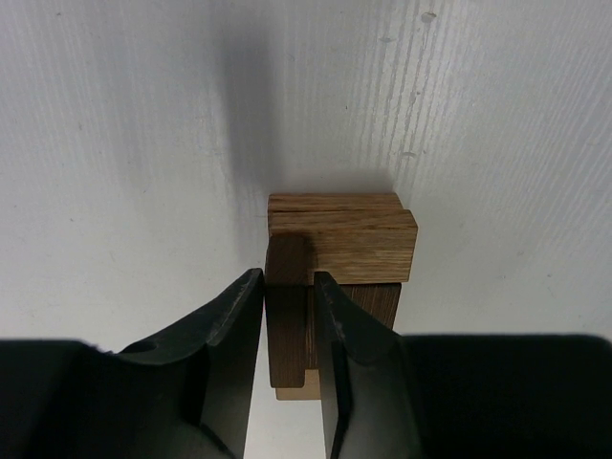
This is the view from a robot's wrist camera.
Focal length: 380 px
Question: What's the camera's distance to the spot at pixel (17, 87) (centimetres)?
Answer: 14.1 cm.

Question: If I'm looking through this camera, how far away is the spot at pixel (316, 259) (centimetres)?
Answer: 15.5 cm.

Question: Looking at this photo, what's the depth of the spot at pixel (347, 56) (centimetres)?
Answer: 13.7 cm.

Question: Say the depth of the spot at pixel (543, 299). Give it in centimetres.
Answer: 21.3 cm.

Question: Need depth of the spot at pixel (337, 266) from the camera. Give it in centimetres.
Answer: 15.8 cm.

